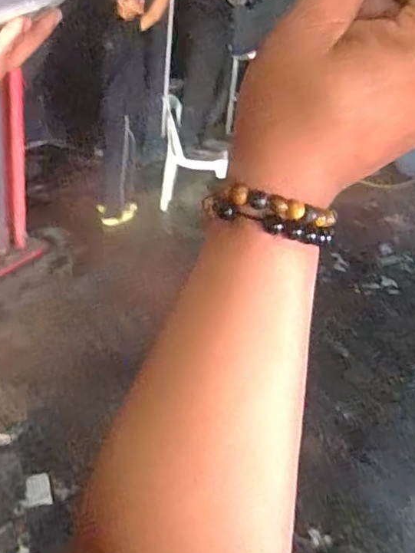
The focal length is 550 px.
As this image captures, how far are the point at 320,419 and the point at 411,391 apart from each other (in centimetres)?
41.5

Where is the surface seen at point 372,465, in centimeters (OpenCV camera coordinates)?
(56.5, 62.1, 205.8)

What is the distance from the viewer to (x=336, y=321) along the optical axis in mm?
2746

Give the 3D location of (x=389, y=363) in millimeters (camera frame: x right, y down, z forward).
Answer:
(777, 343, 2483)

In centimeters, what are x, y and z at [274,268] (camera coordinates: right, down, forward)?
(3.0, -0.6, 25.3)

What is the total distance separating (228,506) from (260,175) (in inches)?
5.73

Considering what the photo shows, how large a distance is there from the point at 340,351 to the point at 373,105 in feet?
7.924

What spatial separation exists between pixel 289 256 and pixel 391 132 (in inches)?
2.80

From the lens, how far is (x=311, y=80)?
22.4 centimetres

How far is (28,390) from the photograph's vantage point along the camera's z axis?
82.95 inches

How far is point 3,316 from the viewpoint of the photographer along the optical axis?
246.3 centimetres

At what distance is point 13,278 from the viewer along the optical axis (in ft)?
9.057

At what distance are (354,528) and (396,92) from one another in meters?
1.845

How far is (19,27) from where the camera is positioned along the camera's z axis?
1.230 feet

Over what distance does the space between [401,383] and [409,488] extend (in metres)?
0.490

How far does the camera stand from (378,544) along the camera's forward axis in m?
1.800

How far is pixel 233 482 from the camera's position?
10.32 inches

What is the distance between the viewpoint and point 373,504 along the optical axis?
75.29 inches
